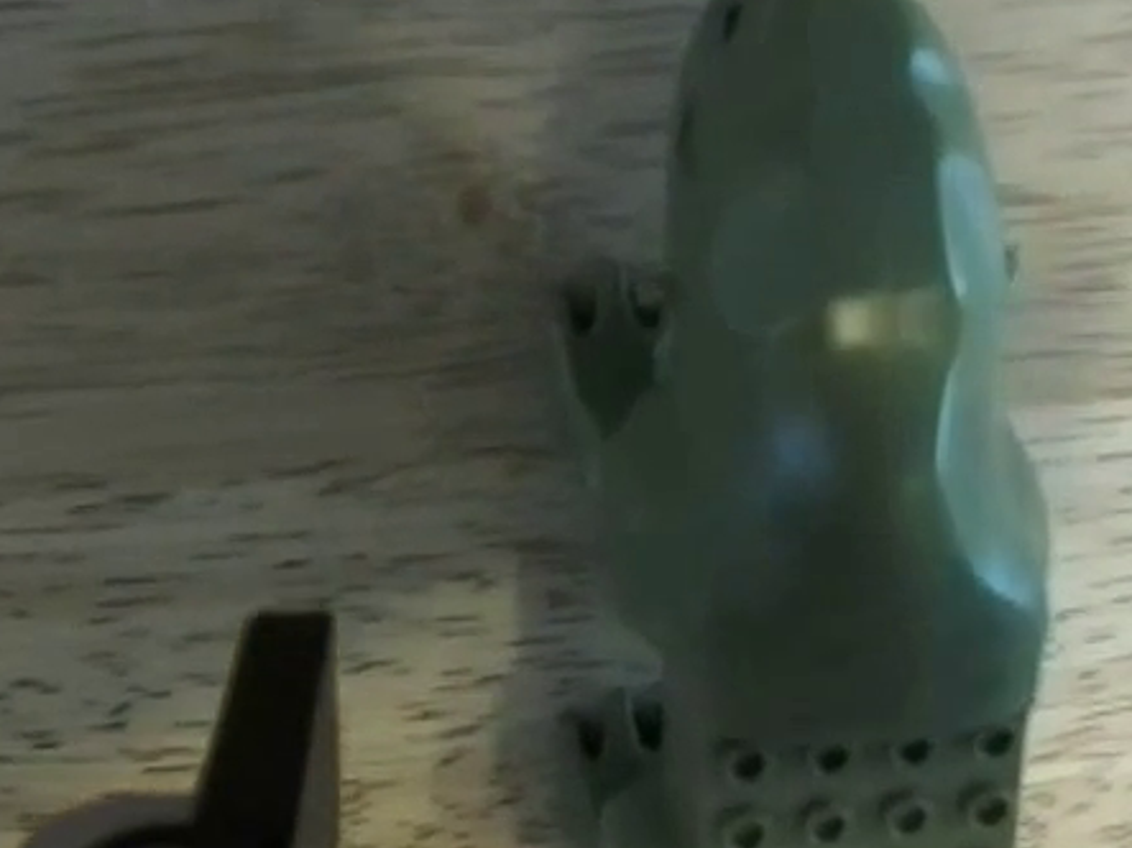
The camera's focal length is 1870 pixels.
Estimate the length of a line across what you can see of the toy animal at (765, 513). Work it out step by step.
True span ≈ 4.2 cm
Endpoints: (596, 518), (1043, 506)
Apparent span = √((1043 − 596)² + (518 − 506)²) = 447 px
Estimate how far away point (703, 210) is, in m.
0.164
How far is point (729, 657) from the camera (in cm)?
16.7
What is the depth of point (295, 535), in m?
0.216
